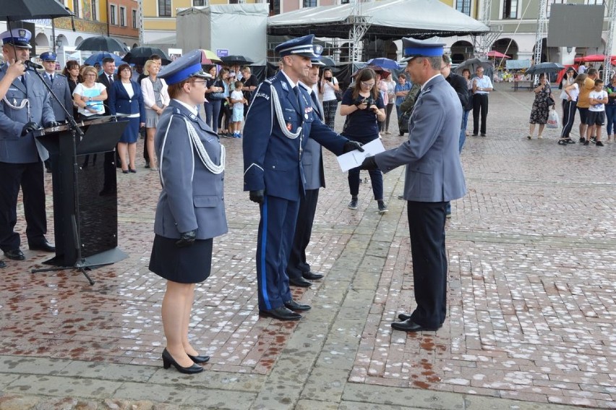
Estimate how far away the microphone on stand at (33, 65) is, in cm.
570.3
